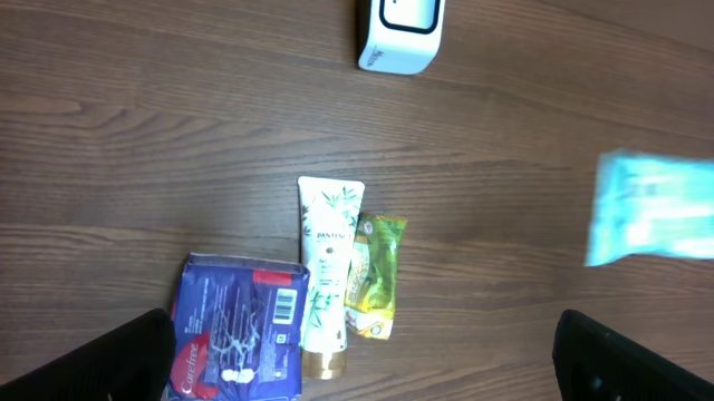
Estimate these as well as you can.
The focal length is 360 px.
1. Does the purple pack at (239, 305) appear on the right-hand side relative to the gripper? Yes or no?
No.
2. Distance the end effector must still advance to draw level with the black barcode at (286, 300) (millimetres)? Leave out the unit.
202
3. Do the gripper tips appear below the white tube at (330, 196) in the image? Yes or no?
Yes.
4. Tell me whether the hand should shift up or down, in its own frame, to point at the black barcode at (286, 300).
down
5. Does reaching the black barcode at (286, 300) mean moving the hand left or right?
left
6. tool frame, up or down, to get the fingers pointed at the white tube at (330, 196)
down
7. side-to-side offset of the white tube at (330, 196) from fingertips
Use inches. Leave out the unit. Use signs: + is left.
1.3
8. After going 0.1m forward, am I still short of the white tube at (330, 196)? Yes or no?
Yes.
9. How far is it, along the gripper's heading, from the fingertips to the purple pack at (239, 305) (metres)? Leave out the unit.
0.188
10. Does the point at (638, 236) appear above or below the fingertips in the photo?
Above.
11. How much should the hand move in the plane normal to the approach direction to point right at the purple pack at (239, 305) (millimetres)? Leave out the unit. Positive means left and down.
[111, 162]
